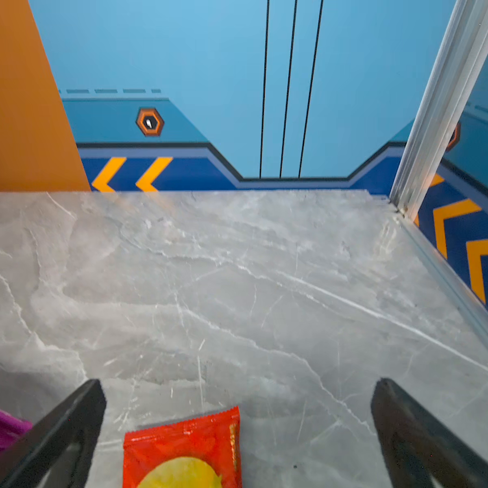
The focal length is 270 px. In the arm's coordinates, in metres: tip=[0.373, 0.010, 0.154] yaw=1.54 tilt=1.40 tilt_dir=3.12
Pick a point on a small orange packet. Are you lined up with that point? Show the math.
Small orange packet: at (186, 454)
Where the gripper would land if lowered straight down: below the image
Offset right in the image ~ -0.038 m
Offset up in the image ~ 0.024 m
Image right, in the arm's axes = (cos(yaw), sin(yaw)) = (cos(1.54), sin(1.54)) = (0.031, 1.000)
Image up, in the arm's axes = (-sin(yaw), cos(yaw)) = (-1.000, 0.031)
Move = offset right * image right + offset up * image up = -0.038 * (0.031, 1.000) + 0.024 * (-1.000, 0.031) = (-0.025, -0.037) m
Goal = tip + move = (0.373, 0.010) + (-0.025, -0.037) = (0.348, -0.027) m
Distance to move = sqrt((-0.025)**2 + (-0.037)**2) = 0.045 m
Lined up (within 0.02 m)? 0.045 >= 0.02, so no
